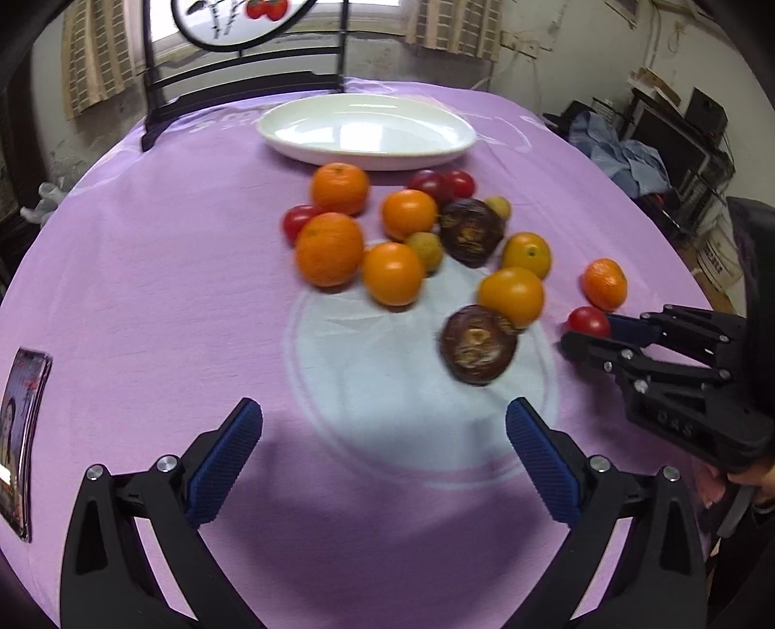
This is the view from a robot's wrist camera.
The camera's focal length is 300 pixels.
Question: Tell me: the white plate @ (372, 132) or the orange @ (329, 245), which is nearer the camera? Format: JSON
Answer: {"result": "orange"}

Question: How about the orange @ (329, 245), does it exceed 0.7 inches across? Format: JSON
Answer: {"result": true}

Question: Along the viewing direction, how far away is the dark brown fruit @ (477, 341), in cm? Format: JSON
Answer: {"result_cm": 14.3}

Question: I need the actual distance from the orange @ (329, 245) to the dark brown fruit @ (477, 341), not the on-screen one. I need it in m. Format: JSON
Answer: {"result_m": 0.092}

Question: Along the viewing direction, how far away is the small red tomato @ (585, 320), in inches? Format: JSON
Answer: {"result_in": 6.0}

